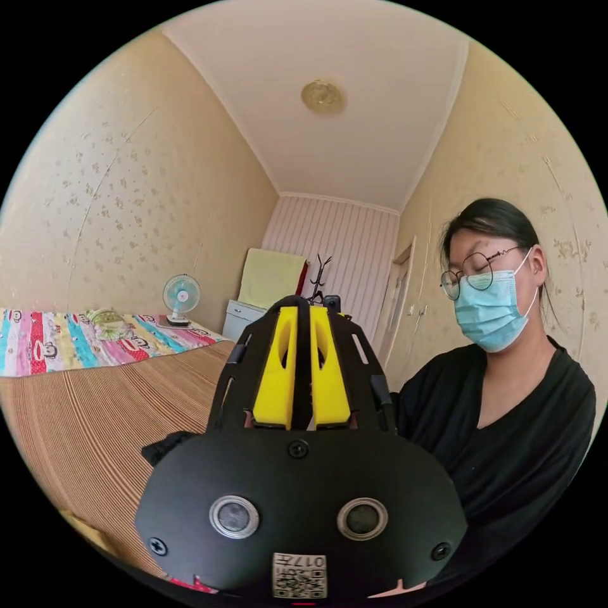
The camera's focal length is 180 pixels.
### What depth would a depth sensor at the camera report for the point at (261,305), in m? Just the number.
2.81

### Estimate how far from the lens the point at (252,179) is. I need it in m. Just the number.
2.36

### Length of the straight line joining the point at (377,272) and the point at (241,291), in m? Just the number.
2.31

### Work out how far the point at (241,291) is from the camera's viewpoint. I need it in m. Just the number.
2.85

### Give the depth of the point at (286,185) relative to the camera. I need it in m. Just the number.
2.88

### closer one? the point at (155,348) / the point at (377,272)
point at (155,348)

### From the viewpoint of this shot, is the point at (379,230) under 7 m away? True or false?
True

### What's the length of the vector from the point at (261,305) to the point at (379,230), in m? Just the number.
2.42

